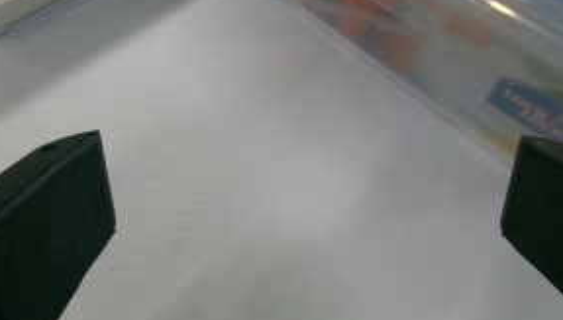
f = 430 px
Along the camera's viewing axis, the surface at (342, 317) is 125 millimeters out.
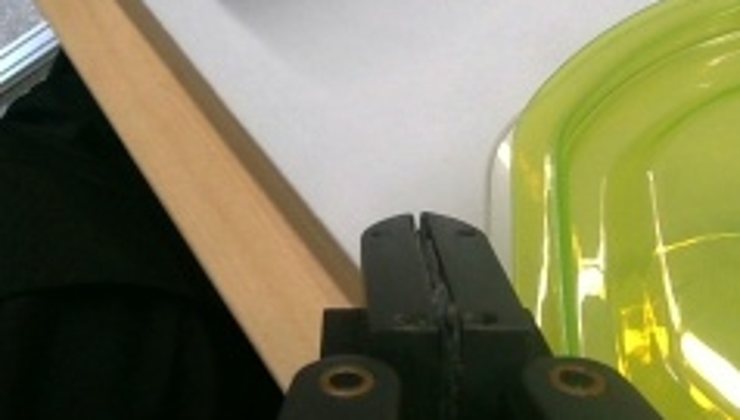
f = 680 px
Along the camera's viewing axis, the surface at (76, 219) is 228 millimeters out.
